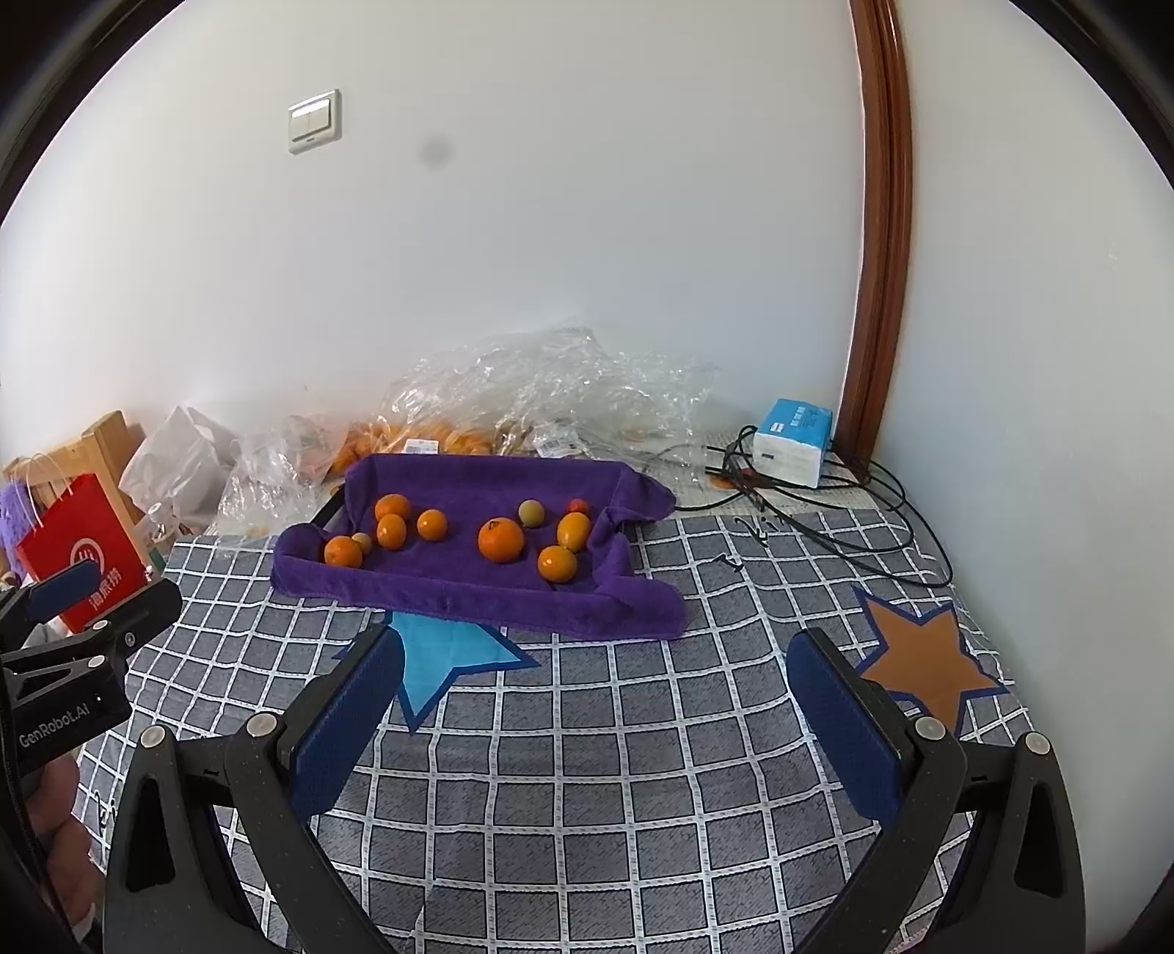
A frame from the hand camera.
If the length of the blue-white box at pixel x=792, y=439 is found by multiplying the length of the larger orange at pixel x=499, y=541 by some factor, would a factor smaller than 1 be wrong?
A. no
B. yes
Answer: B. yes
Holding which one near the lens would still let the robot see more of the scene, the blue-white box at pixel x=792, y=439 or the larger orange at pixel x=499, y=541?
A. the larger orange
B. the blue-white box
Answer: A. the larger orange
